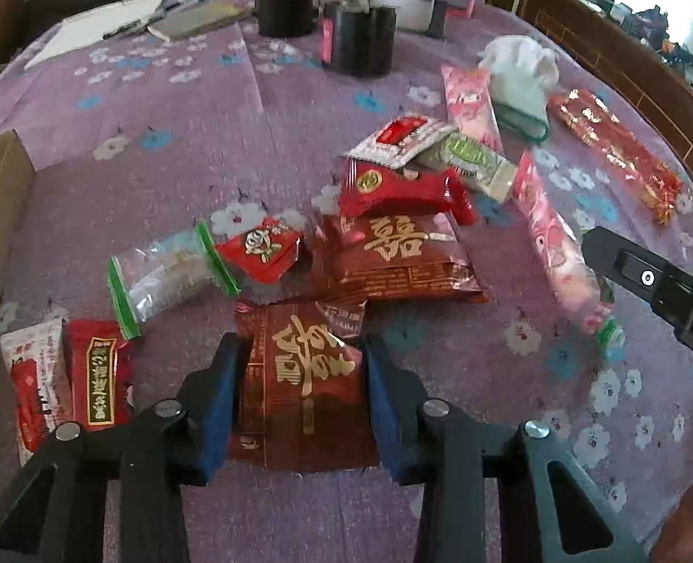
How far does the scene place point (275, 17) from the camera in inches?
10.22

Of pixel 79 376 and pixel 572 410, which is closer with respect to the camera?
pixel 79 376

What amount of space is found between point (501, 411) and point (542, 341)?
0.042m

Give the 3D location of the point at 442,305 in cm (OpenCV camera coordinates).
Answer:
(4.3, 1.1, 15.1)

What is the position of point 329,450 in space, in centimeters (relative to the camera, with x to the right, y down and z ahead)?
(-0.4, 5.1, 9.7)

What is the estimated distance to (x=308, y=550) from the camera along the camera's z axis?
3.73 inches

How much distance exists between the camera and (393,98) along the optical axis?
230mm

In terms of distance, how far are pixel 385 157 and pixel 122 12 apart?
49.6cm

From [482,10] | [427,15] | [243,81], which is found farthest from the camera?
[482,10]

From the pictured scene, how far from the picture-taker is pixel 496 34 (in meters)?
0.357

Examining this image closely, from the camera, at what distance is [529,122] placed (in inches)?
8.68

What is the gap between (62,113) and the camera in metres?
0.194

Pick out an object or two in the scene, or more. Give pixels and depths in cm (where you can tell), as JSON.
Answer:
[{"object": "clear green-edged bag", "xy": [165, 270]}, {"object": "purple flowered tablecloth", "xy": [183, 119], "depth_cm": 19.4}]

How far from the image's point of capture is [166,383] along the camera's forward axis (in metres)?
0.117

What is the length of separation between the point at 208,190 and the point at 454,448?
0.161 meters

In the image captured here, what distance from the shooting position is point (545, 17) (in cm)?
82.6

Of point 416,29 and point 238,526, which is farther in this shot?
point 416,29

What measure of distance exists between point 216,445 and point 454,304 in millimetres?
114
